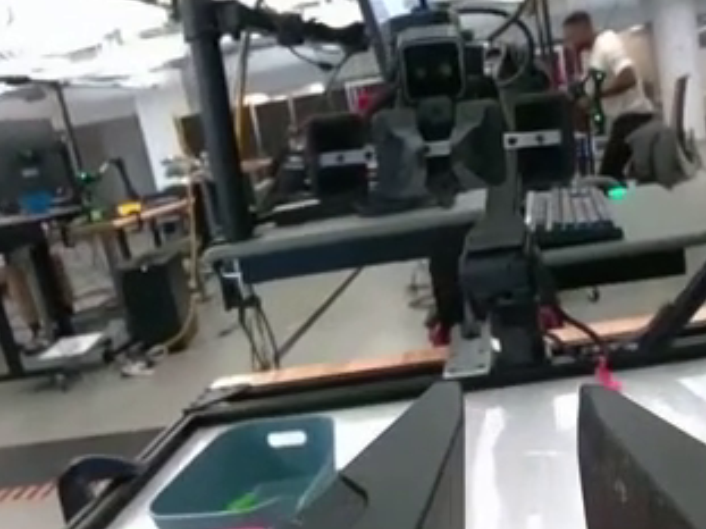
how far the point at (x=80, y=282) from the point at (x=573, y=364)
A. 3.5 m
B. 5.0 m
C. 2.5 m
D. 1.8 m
B
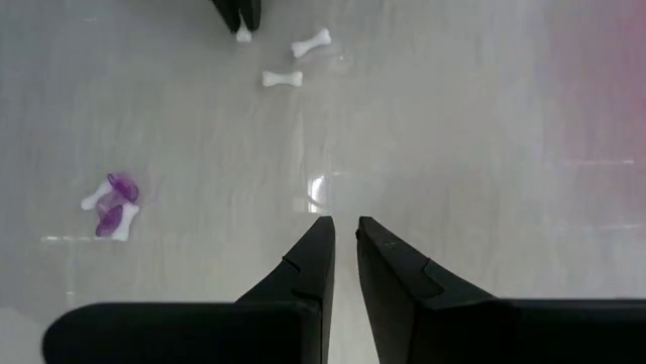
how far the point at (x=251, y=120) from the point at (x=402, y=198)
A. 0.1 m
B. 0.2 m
A
